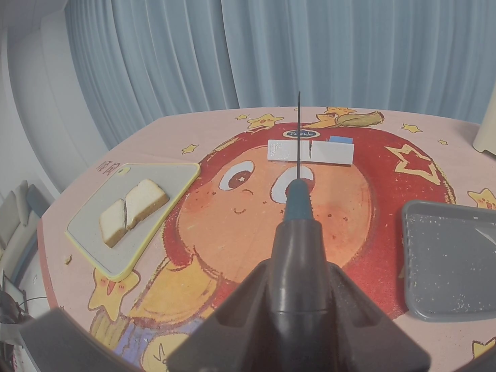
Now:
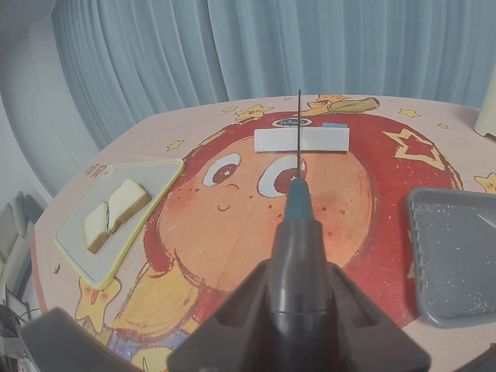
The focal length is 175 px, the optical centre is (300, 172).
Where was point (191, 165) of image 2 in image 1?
[207, 170]
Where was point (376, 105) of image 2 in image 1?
[381, 120]
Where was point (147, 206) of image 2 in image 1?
[165, 205]
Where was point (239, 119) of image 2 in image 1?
[251, 127]
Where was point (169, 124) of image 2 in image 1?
[183, 127]
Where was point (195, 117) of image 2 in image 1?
[208, 122]
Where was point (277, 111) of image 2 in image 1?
[287, 122]
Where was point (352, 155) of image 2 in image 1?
[355, 168]
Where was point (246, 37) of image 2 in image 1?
[258, 45]
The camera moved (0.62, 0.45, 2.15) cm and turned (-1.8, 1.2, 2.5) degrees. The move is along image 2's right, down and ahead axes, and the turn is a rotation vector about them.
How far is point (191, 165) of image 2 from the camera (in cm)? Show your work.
In image 1: (207, 170)
Lens distortion: too large to triangulate
Depth ≈ 21.7 cm
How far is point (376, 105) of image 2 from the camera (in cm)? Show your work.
In image 1: (381, 120)
Lens distortion: too large to triangulate
Depth ≈ 31.2 cm
